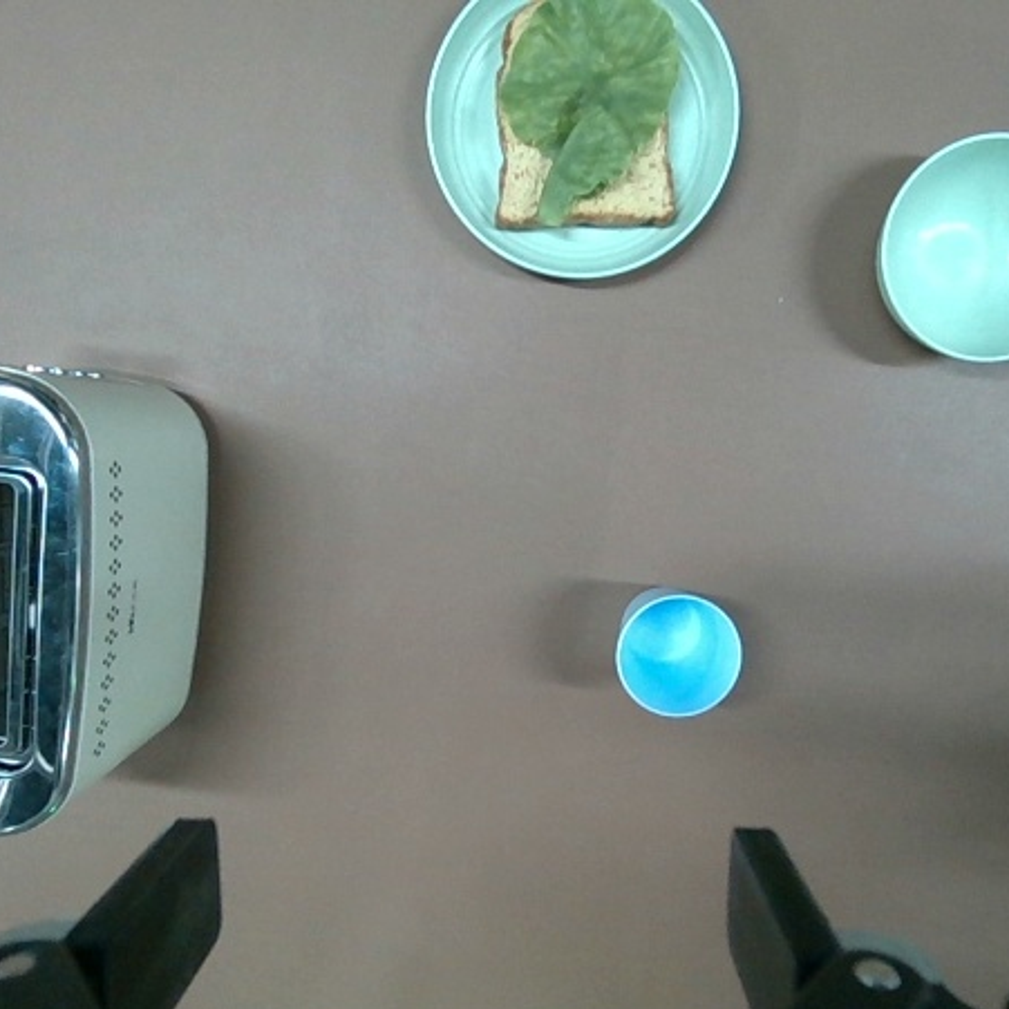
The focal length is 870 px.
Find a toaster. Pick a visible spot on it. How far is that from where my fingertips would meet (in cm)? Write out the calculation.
Where the fingertips would meet: pixel (476, 874), depth: about 16.4 cm
Toaster: pixel (48, 482), depth: about 43.4 cm
Ahead = object depth - fingertip depth = 43.4 - 16.4 = 27.0 cm
Right of the fingertips: about -23.3 cm
Down from the fingertips: about -9.5 cm
Total distance = sqrt(ahead^2 + right^2 + down^2) = sqrt(27.0^2 + (-23.3)^2 + (-9.5)^2) = 36.9 cm
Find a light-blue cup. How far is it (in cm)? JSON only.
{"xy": [681, 647], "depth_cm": 61.1}
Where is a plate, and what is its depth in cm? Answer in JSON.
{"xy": [705, 117], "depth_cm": 56.1}
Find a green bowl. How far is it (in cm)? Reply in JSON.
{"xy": [994, 233], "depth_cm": 56.2}
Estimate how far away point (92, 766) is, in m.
0.49
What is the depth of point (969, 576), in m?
0.61
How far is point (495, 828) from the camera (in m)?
0.64
